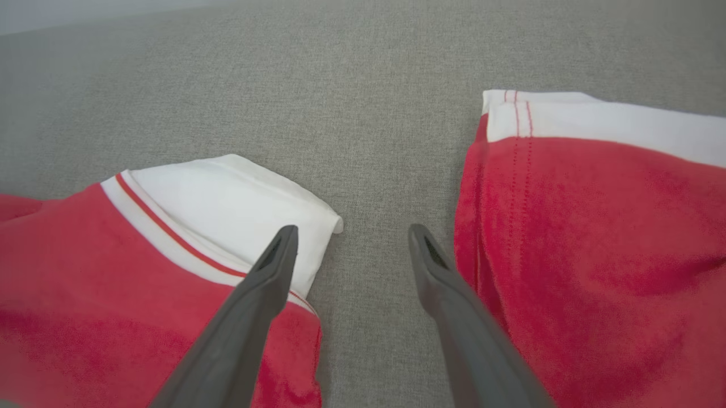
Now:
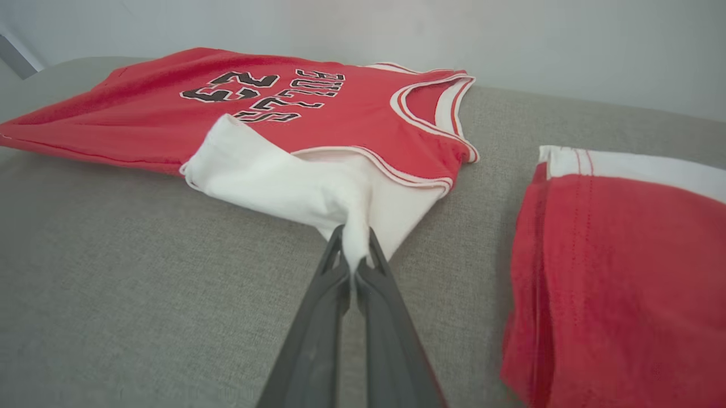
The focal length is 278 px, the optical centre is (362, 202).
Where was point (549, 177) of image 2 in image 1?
[489, 137]
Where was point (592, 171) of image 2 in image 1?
[531, 131]
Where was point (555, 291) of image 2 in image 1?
[492, 267]
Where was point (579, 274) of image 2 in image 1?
[516, 246]
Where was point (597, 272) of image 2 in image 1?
[532, 244]
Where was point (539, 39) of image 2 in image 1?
out of view
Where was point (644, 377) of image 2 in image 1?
[570, 340]
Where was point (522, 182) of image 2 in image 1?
[472, 125]
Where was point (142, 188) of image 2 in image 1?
hidden
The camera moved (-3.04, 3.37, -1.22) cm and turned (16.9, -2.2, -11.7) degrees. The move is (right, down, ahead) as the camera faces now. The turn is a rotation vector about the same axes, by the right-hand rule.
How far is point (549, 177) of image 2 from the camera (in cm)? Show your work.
Same point in image 1: (489, 137)
Lens distortion: small
With the camera's turn undone = (489, 137) rotated by (-16.9, 2.2, 11.7) degrees = (503, 247)
Parallax in y = 247 - 177 = 70 px
Pixels from centre = 247 - 202 = 45 px
Depth = (focal length × move down - pixels from centre × move ahead) / parallax = (278 × 3.37 - 45 × (-1.22)) / 70 = (936.86 - (-54.9)) / 70 = 991.76 / 70 = 14.2 cm
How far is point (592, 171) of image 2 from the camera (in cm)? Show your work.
Same point in image 1: (531, 131)
Lens distortion: small
With the camera's turn undone = (531, 131) rotated by (-16.9, 2.2, 11.7) degrees = (546, 250)
Parallax in y = 250 - 171 = 79 px
Pixels from centre = 250 - 202 = 48 px
Depth = (focal length × move down - pixels from centre × move ahead) / parallax = (278 × 3.37 - 48 × (-1.22)) / 79 = (936.86 - (-58.56)) / 79 = 995.42 / 79 = 12.6 cm
